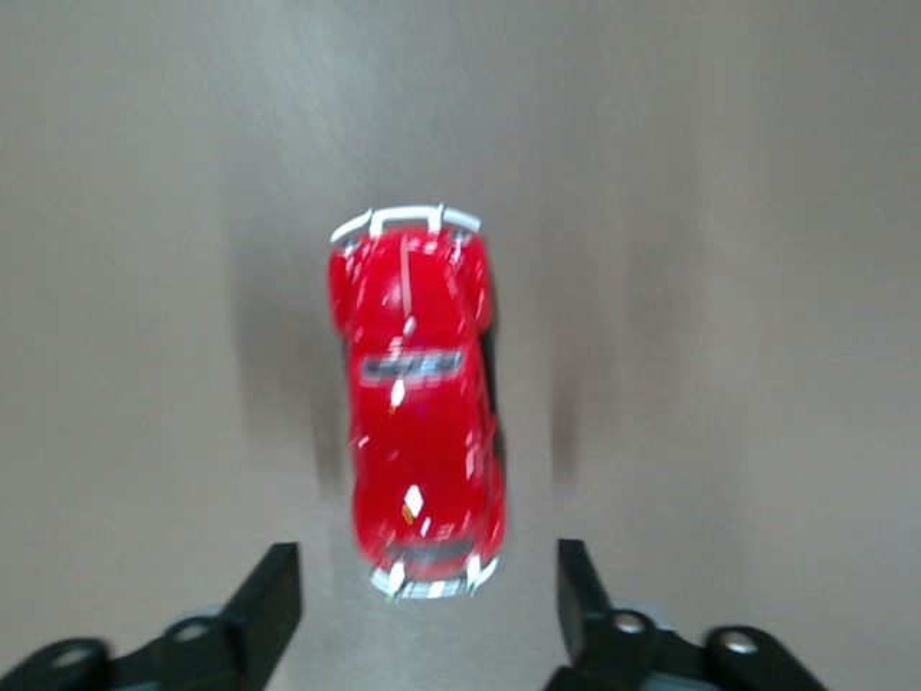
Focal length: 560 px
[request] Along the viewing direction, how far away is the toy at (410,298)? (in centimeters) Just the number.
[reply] 15.4
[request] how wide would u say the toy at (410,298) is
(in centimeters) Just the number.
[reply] 3.9
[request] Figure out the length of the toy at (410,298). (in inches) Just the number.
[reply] 4.8
